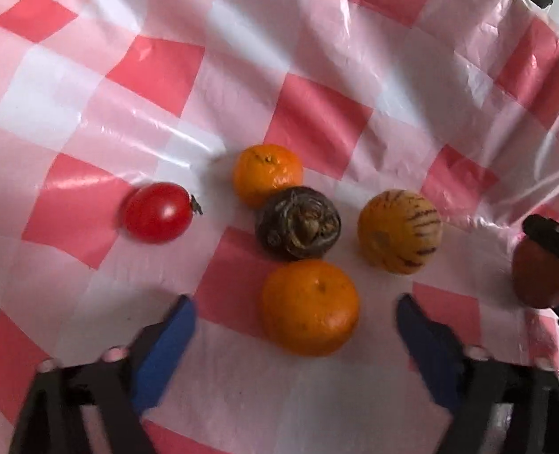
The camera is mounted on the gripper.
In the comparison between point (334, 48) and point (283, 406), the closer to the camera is point (283, 406).
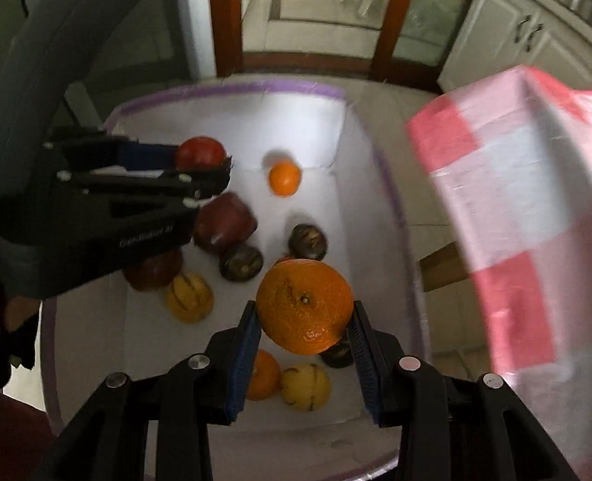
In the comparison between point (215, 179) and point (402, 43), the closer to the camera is point (215, 179).
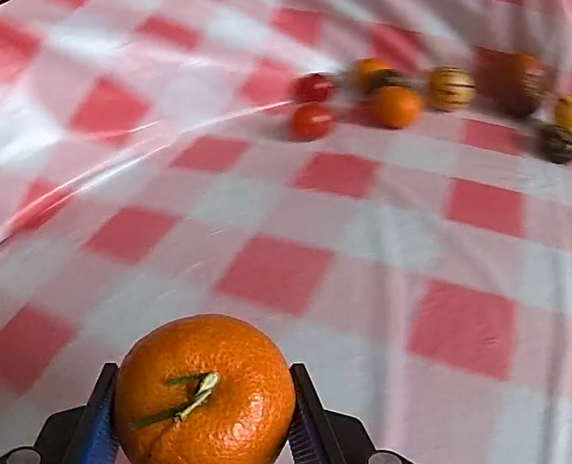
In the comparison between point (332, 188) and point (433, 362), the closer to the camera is point (433, 362).
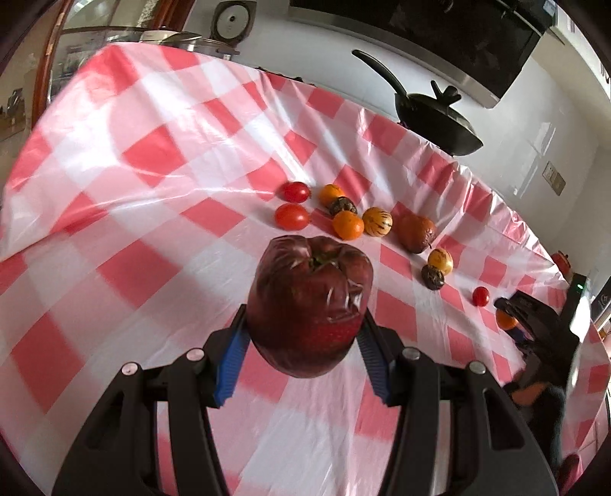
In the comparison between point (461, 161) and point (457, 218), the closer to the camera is point (457, 218).
